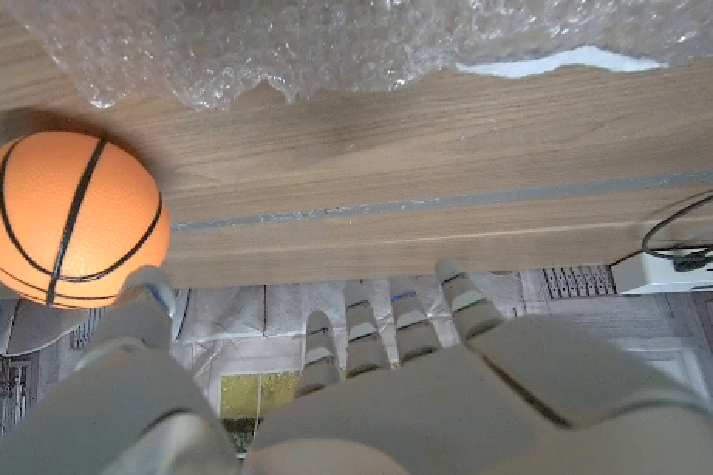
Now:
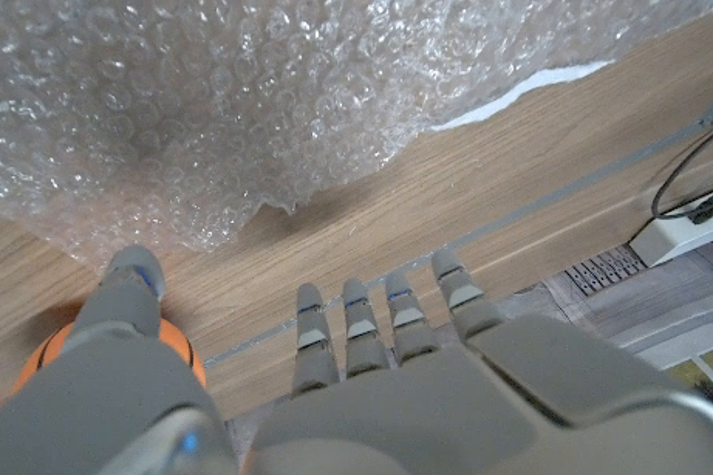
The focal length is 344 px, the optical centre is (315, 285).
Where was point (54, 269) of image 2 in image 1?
[33, 67]
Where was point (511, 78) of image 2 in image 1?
[553, 41]
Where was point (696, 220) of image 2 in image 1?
[679, 267]
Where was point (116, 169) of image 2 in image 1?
out of view
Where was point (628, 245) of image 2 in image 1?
[610, 267]
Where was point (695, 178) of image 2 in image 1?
[697, 227]
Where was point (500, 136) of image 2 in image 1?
[525, 105]
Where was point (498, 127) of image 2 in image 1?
[526, 94]
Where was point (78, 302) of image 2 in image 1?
[55, 115]
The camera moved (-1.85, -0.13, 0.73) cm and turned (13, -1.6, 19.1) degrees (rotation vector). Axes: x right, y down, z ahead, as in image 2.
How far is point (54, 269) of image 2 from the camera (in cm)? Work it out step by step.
Match in image 1: (33, 67)
Lens distortion: small, but non-square pixels can throw off triangulation
Depth by eye ≈ 20.9 cm
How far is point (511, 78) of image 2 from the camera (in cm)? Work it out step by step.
Match in image 1: (553, 41)
Lens distortion: small, but non-square pixels can throw off triangulation
Depth by eye ≈ 18.3 cm
